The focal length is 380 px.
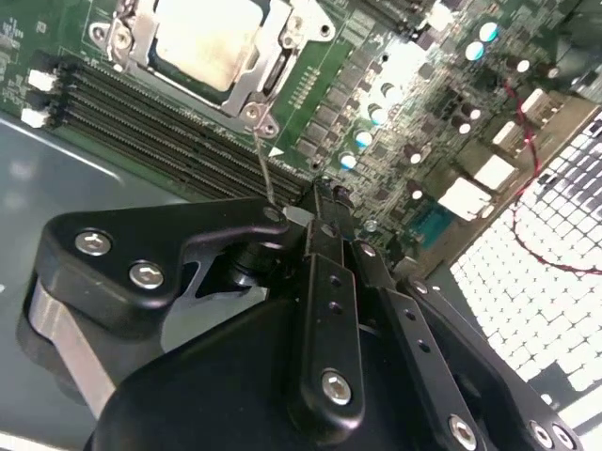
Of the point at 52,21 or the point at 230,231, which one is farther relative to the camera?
the point at 52,21

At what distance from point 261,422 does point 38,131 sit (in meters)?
0.213

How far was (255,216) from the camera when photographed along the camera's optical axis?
0.347 feet

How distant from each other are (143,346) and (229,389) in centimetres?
1.9

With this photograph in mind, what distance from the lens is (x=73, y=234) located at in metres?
0.069

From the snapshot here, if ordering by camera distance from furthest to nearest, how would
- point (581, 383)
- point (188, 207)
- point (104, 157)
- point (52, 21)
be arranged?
1. point (104, 157)
2. point (52, 21)
3. point (581, 383)
4. point (188, 207)

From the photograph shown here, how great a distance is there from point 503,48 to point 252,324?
184 millimetres

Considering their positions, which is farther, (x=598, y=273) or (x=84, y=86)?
(x=84, y=86)

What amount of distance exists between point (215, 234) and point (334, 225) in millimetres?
51

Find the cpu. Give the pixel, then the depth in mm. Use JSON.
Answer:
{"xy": [211, 38], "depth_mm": 173}

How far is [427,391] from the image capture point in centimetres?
6.9

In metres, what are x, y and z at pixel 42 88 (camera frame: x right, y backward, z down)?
(-0.122, -0.175, -0.064)

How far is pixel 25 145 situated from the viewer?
0.191 meters

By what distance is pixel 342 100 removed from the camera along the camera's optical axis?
186 mm

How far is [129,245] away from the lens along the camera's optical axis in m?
0.073

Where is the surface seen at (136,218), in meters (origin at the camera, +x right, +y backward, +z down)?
(-0.036, -0.081, -0.001)

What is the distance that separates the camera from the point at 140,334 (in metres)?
0.069

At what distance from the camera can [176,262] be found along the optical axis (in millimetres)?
76
